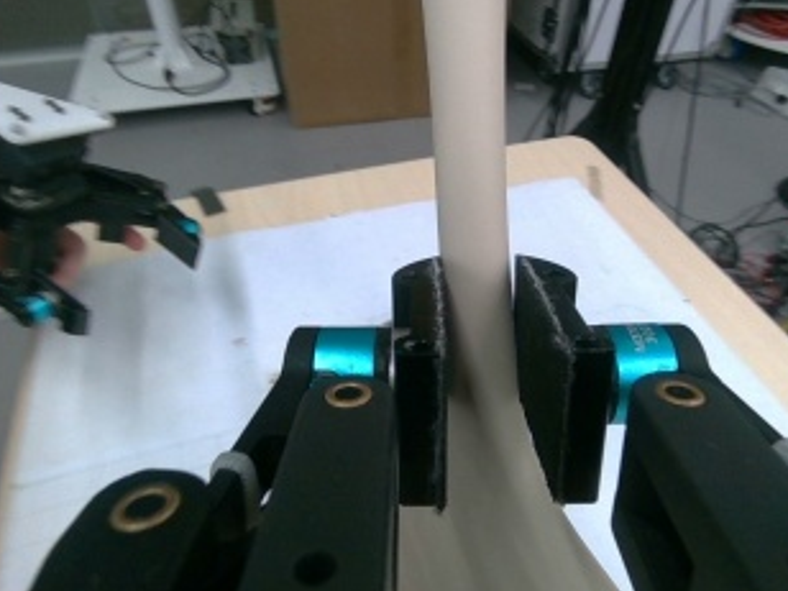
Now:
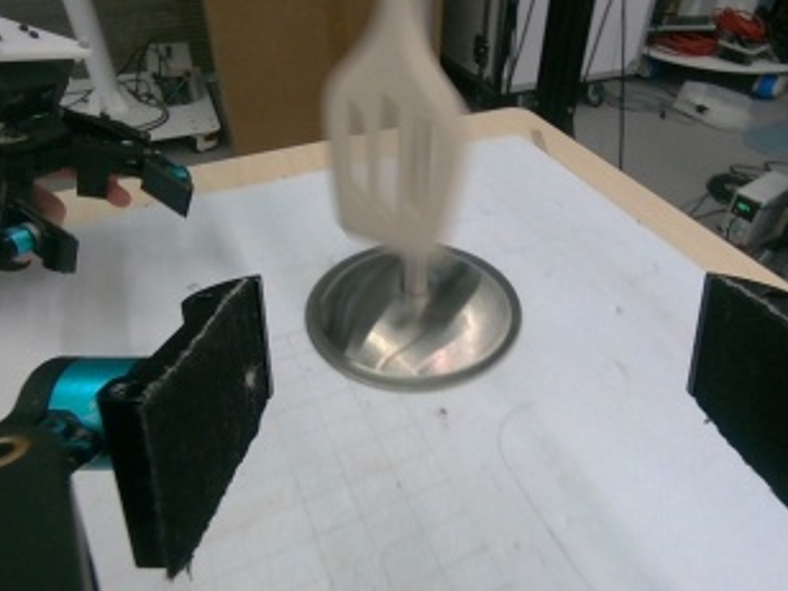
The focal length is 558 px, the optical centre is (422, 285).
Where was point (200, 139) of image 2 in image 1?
[259, 102]
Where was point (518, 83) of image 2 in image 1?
[585, 61]
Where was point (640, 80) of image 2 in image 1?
[719, 62]
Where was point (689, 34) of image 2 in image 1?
[780, 14]
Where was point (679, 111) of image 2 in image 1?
[756, 100]
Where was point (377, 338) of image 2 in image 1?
hidden
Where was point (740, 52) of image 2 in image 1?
out of view
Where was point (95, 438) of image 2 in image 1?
on the gripper
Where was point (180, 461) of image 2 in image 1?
on the gripper
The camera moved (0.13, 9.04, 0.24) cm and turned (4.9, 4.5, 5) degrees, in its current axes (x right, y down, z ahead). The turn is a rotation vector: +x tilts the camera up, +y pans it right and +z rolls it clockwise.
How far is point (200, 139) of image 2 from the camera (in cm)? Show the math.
In image 1: (259, 102)
Lens distortion: small
Corrected for the turn = (259, 102) rotated by (-4.9, -4.5, -5) degrees = (201, 166)
Shift in y = 166 - 139 = 27 px
Pixels from centre = 166 - 285 = -119 px
Depth = (focal length * move down - pixels from centre * move ahead) / shift = (558 * 9.04 - (-119) * 0.24) / 27 = (5044.32 - (-28.56)) / 27 = 5072.88 / 27 = 187.9 cm
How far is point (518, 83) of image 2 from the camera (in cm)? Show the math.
In image 1: (585, 61)
Lens distortion: small
Corrected for the turn = (585, 61) rotated by (-4.9, -4.5, -5) degrees = (517, 107)
Shift in y = 107 - 83 = 24 px
Pixels from centre = 107 - 285 = -178 px
Depth = (focal length * move down - pixels from centre * move ahead) / shift = (558 * 9.04 - (-178) * 0.24) / 24 = (5044.32 - (-42.72)) / 24 = 5087.04 / 24 = 212.0 cm
